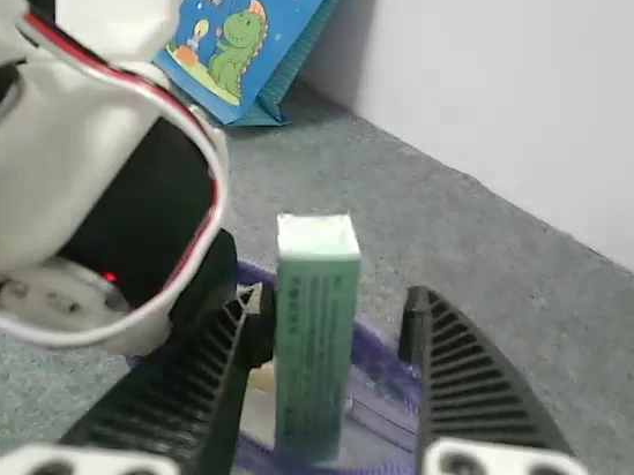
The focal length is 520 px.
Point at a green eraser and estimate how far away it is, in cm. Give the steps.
Pixel: (318, 337)
Opposite edges: (275, 338), (351, 340)
Size in the image = sqrt((351 - 275)**2 + (340 - 338)**2) = 76 px
Physical size ~ 1.7 cm
Depth = focal length * physical size / size in the image = 520 * 1.7 / 76 = 11.6 cm
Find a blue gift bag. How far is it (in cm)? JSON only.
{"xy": [263, 13], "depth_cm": 58.0}
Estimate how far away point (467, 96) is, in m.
0.52
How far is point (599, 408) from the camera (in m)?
0.32
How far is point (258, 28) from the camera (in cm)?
58.1
